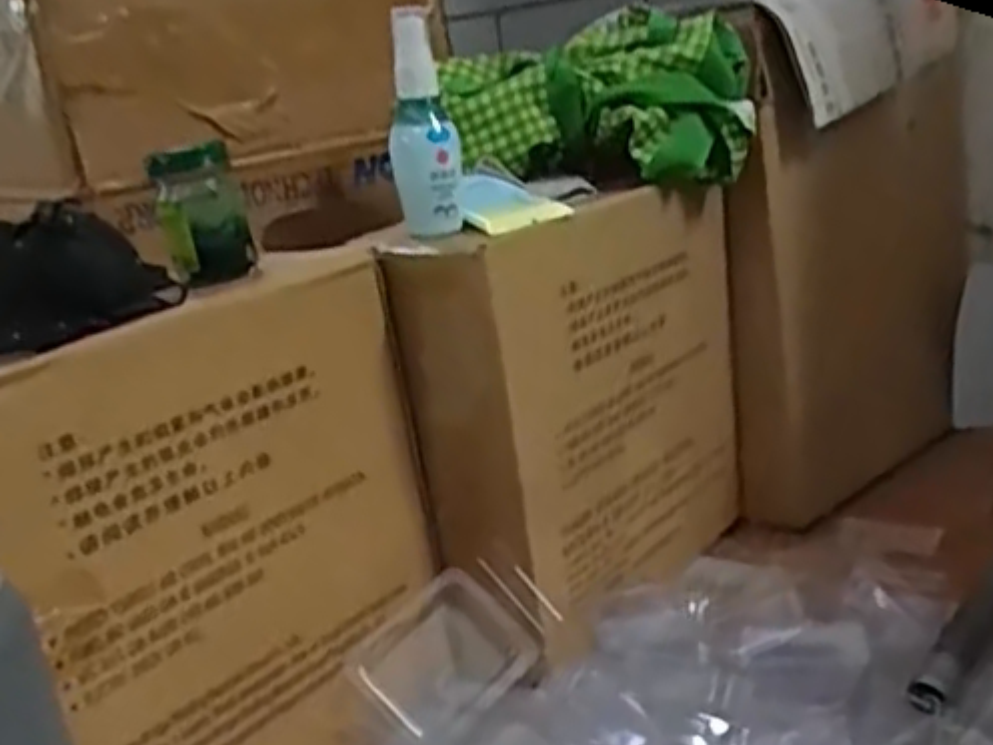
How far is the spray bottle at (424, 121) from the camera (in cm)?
64.4
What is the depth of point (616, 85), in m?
0.715
